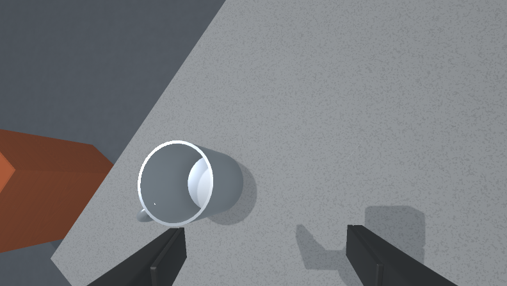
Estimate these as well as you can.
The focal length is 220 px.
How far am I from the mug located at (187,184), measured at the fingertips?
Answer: approximately 9.4 in
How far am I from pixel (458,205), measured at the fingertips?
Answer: approximately 10.1 in
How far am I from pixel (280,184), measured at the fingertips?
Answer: approximately 7.4 in
